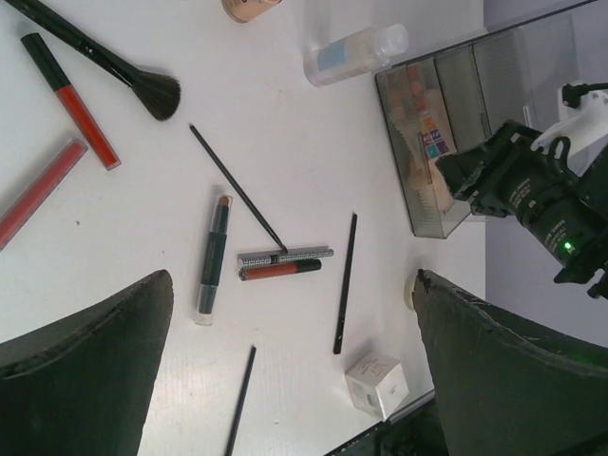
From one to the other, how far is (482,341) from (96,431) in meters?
0.09

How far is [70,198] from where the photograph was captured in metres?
0.30

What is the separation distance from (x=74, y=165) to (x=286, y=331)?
0.27m

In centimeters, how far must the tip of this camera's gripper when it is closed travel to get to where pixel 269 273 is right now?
27.5

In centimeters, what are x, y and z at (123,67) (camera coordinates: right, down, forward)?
(-14.2, -12.5, 31.6)

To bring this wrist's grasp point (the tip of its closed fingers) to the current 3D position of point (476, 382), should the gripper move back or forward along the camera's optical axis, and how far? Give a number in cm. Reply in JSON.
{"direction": "back", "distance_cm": 5.2}

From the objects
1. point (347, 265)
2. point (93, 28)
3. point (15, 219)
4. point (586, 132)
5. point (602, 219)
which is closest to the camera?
point (15, 219)

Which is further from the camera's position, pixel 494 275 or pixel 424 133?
pixel 494 275

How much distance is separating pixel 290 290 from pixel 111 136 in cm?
23.8

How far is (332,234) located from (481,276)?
41.8 cm

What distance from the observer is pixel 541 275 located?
0.78 m

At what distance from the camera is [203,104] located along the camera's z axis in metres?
0.38

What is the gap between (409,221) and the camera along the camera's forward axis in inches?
23.93

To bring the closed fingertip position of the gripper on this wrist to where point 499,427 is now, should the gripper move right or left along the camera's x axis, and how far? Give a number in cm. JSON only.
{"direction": "right", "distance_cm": 4.6}

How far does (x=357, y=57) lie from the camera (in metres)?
0.41

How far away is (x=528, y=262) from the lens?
789 millimetres

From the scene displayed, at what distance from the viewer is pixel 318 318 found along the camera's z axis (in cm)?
48.6

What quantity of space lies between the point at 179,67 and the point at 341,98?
213 millimetres

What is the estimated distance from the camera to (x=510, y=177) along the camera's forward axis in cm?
41.2

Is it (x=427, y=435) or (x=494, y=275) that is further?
(x=494, y=275)

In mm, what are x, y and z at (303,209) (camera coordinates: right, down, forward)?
(-1, -21, 465)

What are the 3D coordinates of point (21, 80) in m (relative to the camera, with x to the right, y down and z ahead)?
(-0.199, -0.104, 0.281)

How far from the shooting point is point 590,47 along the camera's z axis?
0.68 metres

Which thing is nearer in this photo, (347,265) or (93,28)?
(93,28)

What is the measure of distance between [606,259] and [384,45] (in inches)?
10.71

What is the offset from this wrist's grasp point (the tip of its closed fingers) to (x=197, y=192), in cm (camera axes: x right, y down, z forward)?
(-9.4, -5.1, 22.6)

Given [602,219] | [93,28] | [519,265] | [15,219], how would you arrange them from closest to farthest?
[15,219] → [93,28] → [602,219] → [519,265]
